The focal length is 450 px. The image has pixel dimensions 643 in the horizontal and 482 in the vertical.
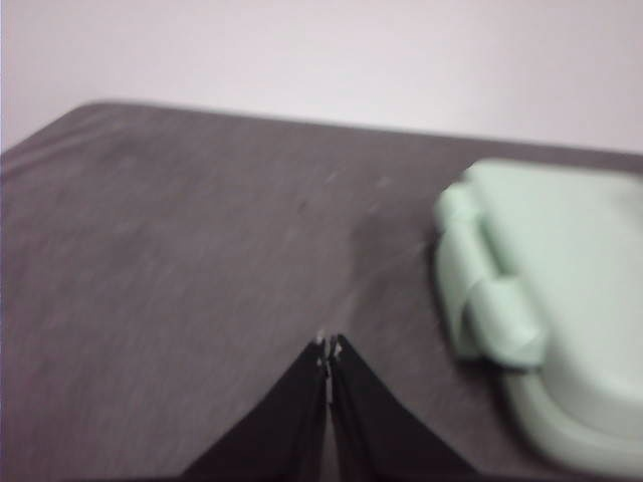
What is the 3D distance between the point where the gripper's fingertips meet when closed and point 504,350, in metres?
0.14

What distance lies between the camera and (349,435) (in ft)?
0.28

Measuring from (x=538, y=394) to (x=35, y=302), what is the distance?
32.6cm

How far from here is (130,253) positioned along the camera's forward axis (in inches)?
14.93

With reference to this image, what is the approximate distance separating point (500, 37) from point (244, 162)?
40.1 centimetres

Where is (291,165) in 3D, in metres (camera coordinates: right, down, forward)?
(-0.045, -0.093, 0.554)

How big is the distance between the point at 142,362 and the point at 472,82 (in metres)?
0.59

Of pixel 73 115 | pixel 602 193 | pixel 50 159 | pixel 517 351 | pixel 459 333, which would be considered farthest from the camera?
pixel 73 115

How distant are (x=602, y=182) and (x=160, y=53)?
584 millimetres

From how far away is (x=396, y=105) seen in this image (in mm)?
696

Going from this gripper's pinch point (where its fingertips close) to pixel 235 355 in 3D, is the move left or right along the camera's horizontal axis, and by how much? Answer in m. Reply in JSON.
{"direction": "left", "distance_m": 0.062}

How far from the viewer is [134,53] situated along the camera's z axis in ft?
2.15

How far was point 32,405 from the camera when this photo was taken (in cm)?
25.6

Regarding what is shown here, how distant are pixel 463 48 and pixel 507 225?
1.449ft

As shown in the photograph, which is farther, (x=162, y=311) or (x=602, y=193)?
(x=602, y=193)

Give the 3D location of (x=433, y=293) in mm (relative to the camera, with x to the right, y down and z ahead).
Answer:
(85, 43, 370)

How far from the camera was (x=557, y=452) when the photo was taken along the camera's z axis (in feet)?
0.73

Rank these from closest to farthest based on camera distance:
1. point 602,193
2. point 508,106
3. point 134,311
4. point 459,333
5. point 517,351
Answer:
point 517,351, point 459,333, point 134,311, point 602,193, point 508,106

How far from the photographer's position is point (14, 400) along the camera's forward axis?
258 mm

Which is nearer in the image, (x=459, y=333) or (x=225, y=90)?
(x=459, y=333)

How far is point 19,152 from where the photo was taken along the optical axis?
518 millimetres

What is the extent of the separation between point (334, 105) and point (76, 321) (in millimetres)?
497

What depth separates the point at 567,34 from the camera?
636 mm

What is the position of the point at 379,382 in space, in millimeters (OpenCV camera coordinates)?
(10, 29, 94)

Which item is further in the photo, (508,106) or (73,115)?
(508,106)

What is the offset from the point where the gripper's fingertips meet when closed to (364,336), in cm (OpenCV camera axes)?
(2.4, 3.8, 20.1)

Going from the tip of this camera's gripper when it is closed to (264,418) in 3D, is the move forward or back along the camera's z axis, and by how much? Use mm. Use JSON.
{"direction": "back", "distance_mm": 42}
